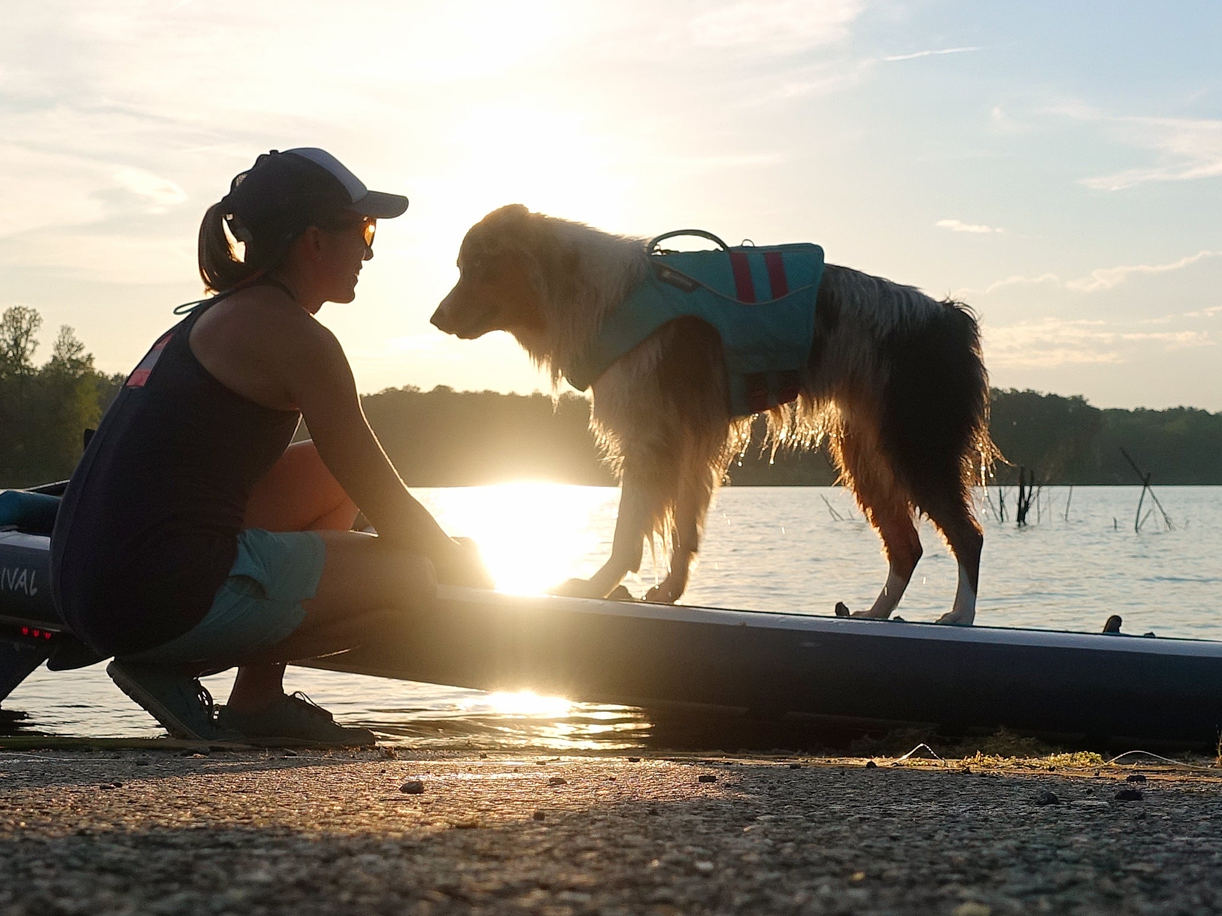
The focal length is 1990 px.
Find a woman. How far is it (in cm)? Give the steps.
Position in the image: (237, 487)
Opposite edges: (206, 740), (299, 149)
Size in the image = sqrt((299 - 206)**2 + (740 - 149)**2) = 598 px
Real size ~ 82.9 cm
Depth = focal length * real size / size in the image = 1990 * 82.9 / 598 = 275.9 cm
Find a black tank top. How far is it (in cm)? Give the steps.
Position in the image: (160, 497)
Opposite edges: (102, 648), (232, 294)
Size in the image = sqrt((232 - 102)**2 + (648 - 294)**2) = 377 px
Real size ~ 52.0 cm
Depth = focal length * real size / size in the image = 1990 * 52.0 / 377 = 274.5 cm
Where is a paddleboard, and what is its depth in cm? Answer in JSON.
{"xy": [952, 666], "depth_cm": 333.4}
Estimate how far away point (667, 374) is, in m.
3.816
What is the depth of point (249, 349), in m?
2.634
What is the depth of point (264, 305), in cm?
263.1
